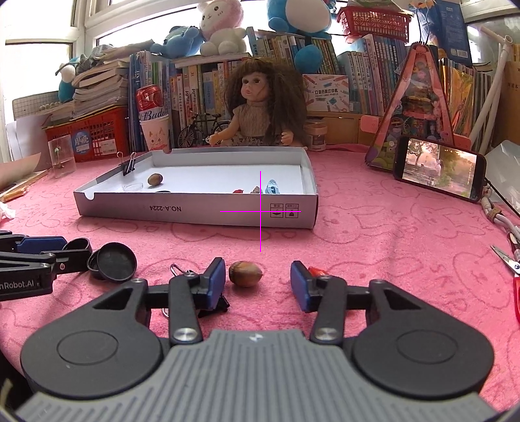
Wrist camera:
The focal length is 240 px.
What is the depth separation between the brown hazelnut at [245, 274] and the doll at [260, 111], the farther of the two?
340 mm.
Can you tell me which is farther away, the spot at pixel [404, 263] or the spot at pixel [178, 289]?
The spot at pixel [404, 263].
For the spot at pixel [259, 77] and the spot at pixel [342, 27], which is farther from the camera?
The spot at pixel [342, 27].
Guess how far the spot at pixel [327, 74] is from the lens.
562 mm.
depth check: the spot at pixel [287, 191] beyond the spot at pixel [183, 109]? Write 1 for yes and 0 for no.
0
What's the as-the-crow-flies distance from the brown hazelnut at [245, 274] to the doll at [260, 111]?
425 mm.
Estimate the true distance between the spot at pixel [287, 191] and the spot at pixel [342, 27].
619 mm.
